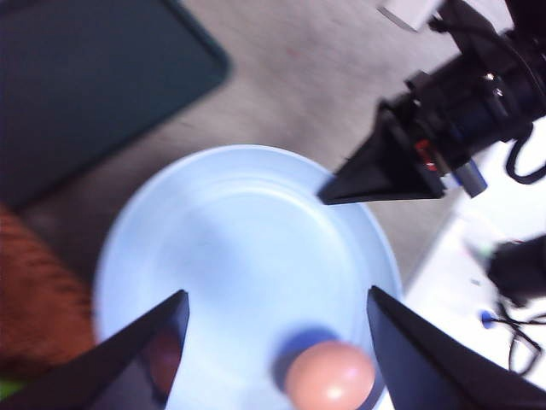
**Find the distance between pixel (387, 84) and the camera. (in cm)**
47.9cm

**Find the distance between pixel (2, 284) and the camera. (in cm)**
25.5cm

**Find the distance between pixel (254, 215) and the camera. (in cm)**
27.6cm

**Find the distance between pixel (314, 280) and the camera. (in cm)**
28.5cm

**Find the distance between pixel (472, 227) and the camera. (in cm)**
44.2cm

